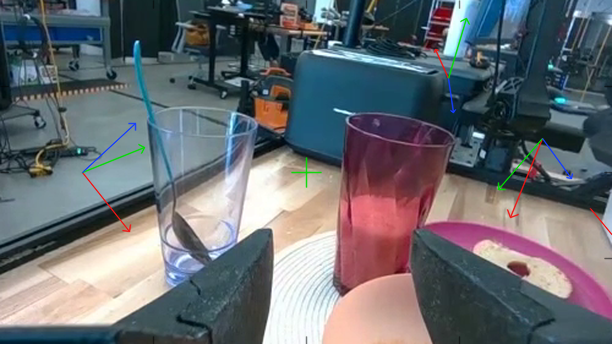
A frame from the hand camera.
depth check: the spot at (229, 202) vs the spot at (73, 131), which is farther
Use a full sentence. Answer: Of the spot at (229, 202) and the spot at (73, 131), the camera is farther from the spot at (73, 131).
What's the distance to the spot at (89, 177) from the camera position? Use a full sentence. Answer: In camera coordinates, the spot at (89, 177) has a depth of 232 centimeters.
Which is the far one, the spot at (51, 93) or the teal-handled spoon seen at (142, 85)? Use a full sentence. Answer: Seen from the camera, of the spot at (51, 93) and the teal-handled spoon seen at (142, 85) the further one is the spot at (51, 93).
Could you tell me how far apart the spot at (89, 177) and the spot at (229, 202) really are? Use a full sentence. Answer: Measured point to point, the spot at (89, 177) and the spot at (229, 202) are 233 centimeters apart.
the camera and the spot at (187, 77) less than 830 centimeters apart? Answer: yep
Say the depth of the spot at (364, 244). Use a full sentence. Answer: The spot at (364, 244) lies at roughly 33 centimeters from the camera.
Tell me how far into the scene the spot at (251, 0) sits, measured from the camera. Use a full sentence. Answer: The spot at (251, 0) has a depth from the camera of 437 centimeters.
